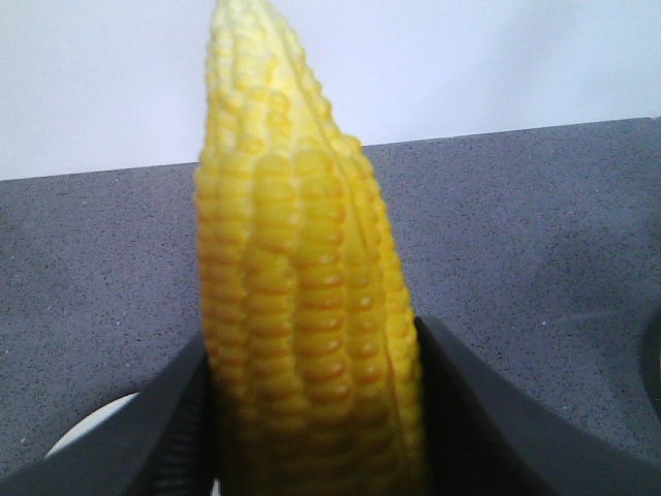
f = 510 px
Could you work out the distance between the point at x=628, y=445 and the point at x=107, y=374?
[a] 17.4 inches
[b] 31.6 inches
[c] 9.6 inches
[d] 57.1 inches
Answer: a
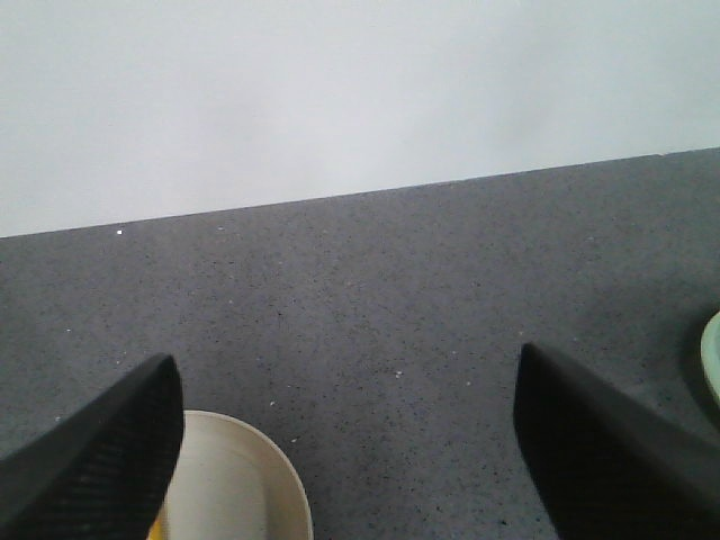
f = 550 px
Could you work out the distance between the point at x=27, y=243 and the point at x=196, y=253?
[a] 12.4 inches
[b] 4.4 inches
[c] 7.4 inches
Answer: c
